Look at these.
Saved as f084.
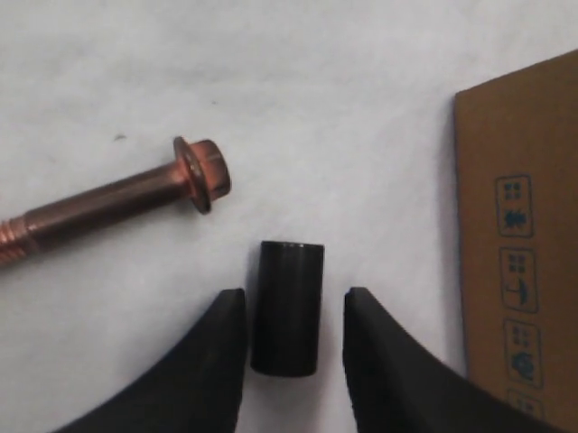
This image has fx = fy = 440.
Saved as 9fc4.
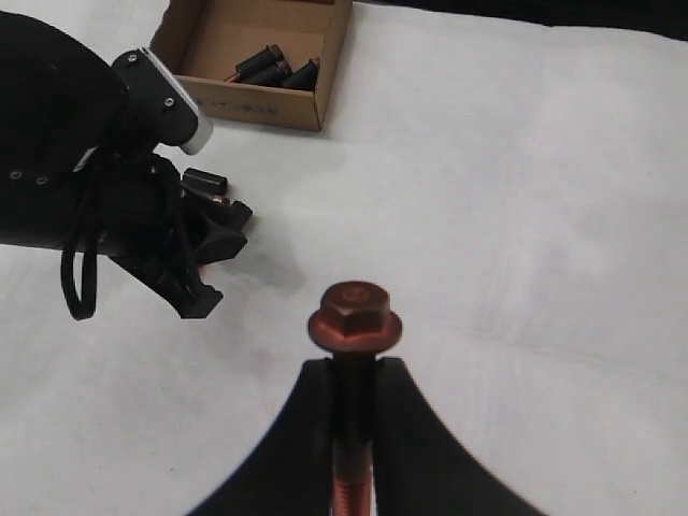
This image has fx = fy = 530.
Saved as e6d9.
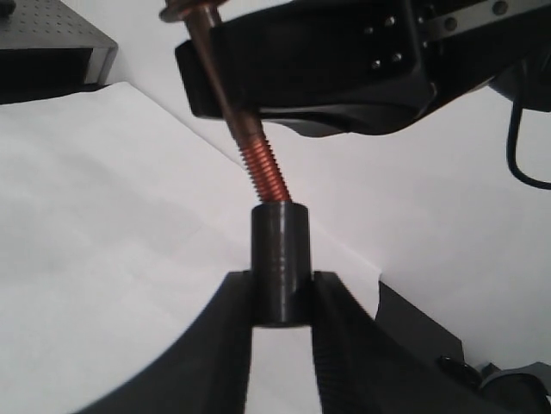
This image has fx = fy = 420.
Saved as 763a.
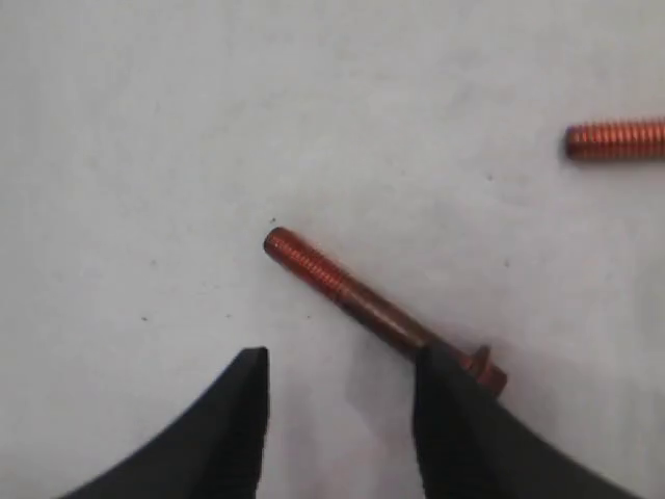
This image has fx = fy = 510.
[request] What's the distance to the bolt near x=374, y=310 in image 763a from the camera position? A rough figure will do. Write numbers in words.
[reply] thirteen centimetres
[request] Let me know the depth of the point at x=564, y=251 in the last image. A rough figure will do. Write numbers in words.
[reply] fourteen centimetres
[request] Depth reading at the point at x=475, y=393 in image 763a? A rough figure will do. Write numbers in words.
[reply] nine centimetres
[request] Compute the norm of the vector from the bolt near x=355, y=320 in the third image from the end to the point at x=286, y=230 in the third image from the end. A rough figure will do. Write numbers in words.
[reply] thirty-three centimetres
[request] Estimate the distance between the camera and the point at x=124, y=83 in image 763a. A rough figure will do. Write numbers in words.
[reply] sixteen centimetres
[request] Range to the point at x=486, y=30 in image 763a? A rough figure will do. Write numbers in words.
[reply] fourteen centimetres
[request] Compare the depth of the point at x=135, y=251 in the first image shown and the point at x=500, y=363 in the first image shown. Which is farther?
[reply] the point at x=500, y=363 in the first image shown
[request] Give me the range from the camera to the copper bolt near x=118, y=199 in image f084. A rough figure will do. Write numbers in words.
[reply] eleven centimetres
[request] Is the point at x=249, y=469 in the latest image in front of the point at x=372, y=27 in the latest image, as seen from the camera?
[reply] yes
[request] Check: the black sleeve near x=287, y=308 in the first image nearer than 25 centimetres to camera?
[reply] yes
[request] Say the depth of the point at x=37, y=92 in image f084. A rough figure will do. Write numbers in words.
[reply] eleven centimetres
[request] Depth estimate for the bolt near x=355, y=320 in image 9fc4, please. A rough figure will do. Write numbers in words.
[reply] ten centimetres
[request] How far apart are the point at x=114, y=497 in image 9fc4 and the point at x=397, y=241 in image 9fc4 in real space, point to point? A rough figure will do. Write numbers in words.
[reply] twenty-seven centimetres
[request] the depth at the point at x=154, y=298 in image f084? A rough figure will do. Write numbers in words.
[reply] twelve centimetres
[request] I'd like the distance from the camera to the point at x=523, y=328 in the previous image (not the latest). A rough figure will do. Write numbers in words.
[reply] sixty-eight centimetres
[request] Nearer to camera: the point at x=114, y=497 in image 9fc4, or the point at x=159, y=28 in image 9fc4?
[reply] the point at x=114, y=497 in image 9fc4
